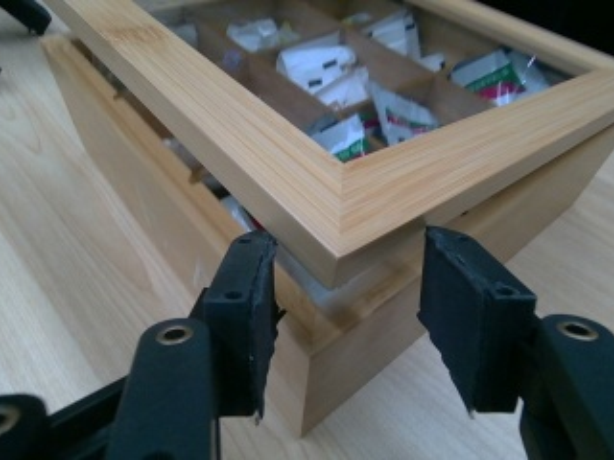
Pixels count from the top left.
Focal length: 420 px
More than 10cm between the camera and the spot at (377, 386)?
yes
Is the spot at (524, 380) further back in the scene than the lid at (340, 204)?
no
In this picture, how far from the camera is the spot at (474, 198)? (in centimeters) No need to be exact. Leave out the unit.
12
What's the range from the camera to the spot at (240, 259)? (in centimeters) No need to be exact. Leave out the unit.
8
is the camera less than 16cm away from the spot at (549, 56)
no
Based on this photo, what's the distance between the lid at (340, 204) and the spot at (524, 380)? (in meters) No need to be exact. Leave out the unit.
0.05
